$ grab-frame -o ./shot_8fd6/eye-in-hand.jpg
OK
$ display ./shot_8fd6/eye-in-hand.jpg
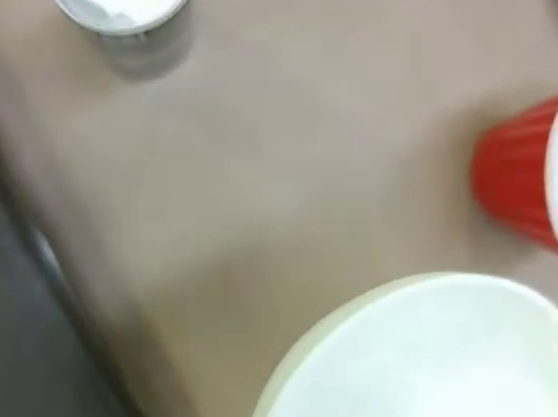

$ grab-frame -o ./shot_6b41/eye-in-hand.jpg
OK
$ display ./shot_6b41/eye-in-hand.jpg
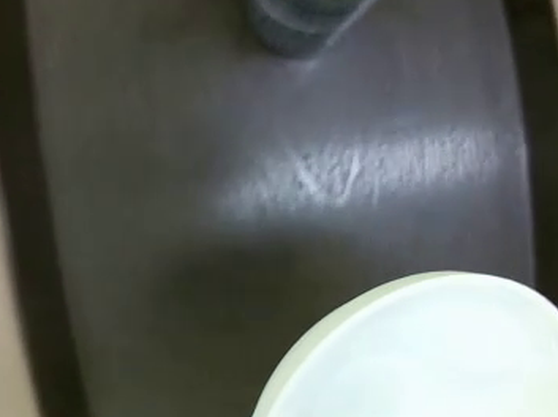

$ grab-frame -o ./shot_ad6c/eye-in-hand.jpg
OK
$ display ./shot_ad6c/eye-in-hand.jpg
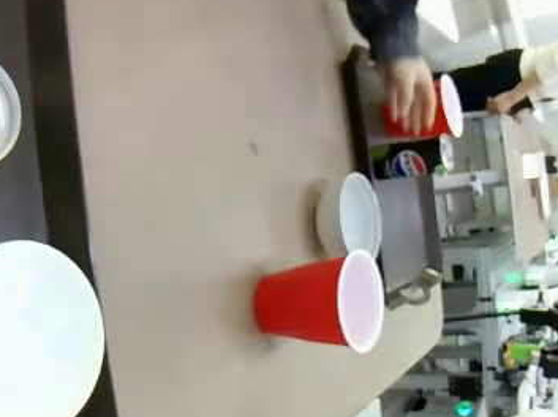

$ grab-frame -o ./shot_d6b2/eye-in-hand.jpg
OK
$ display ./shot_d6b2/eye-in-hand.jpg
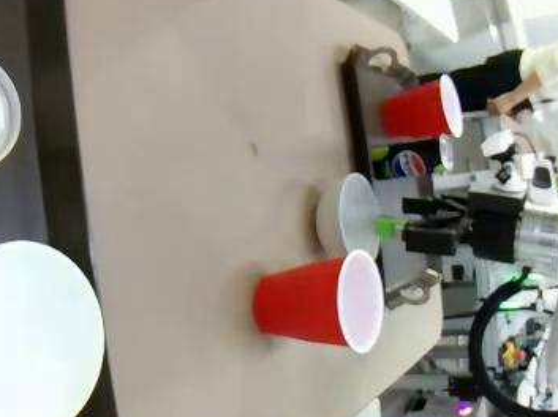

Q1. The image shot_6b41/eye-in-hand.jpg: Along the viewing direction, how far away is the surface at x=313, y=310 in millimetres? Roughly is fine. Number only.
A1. 302

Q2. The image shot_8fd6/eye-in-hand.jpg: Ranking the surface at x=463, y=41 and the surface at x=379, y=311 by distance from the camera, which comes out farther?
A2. surface at x=463, y=41

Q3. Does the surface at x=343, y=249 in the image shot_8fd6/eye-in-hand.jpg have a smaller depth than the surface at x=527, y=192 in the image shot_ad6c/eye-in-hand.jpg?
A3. yes

